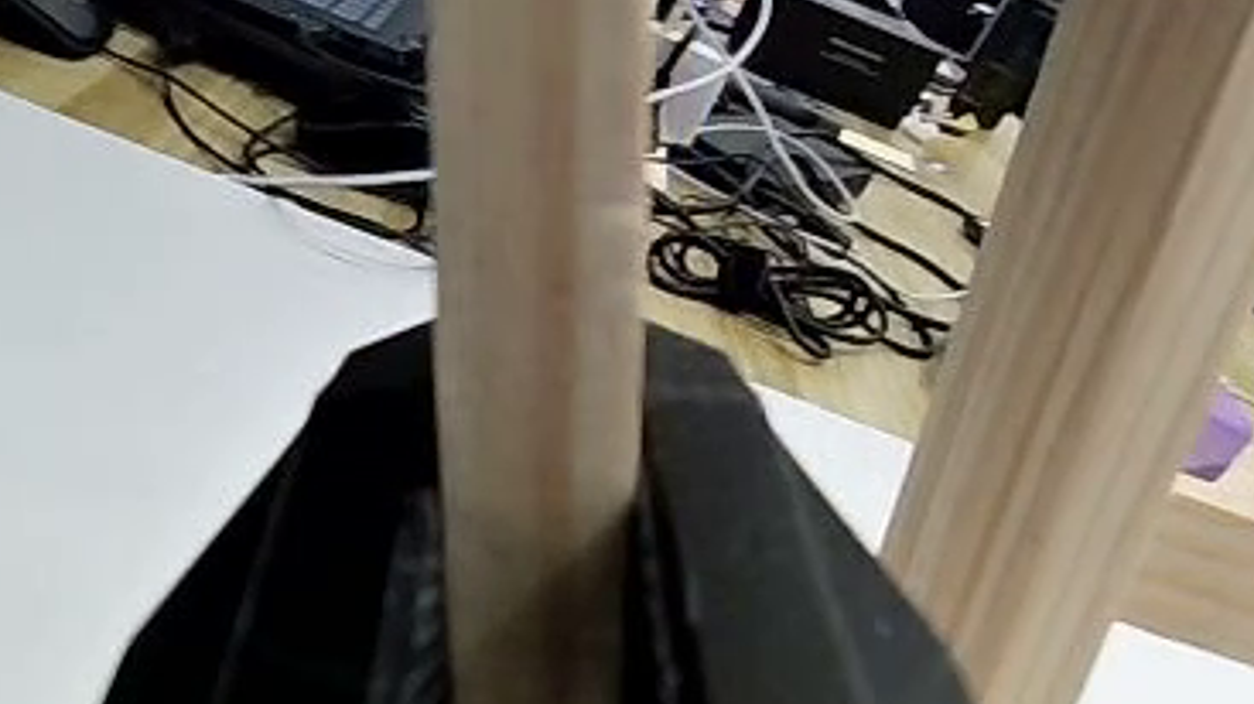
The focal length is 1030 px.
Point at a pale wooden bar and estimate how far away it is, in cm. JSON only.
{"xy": [541, 124], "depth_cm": 6.2}
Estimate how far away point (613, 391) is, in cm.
6.5
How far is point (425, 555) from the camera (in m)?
0.07
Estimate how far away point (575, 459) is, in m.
0.07
